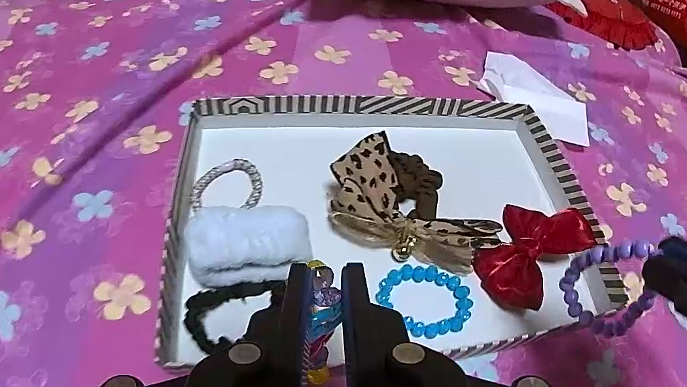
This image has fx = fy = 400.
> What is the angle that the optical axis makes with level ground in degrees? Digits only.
52
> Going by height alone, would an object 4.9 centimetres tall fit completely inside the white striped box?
no
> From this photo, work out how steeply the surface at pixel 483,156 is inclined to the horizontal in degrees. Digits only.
1
